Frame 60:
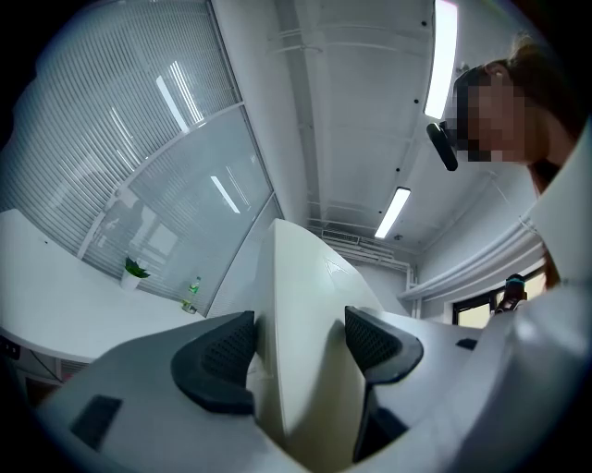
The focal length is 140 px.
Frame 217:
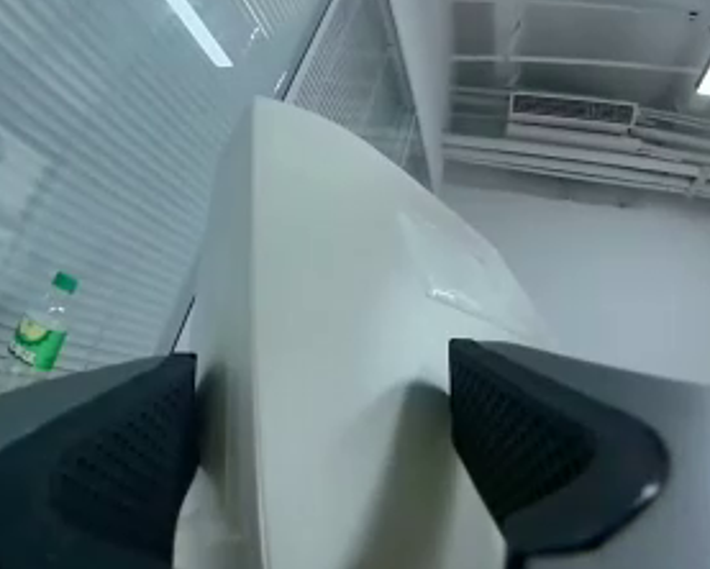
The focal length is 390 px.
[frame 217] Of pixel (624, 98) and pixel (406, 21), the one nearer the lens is pixel (406, 21).
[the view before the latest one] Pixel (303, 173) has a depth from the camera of 270 centimetres.
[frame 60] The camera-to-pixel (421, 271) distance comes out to 262 centimetres.
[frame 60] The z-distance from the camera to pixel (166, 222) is 69 centimetres.
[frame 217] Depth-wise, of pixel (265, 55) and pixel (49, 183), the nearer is pixel (49, 183).
